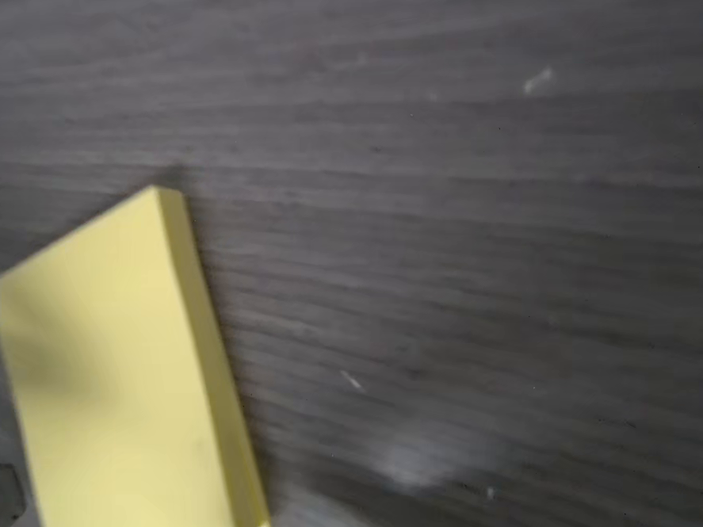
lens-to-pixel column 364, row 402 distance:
0.105 meters
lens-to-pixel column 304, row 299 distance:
0.109 meters
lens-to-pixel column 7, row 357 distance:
0.139 meters
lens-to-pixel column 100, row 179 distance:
0.131 meters
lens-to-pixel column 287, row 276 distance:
0.110 meters
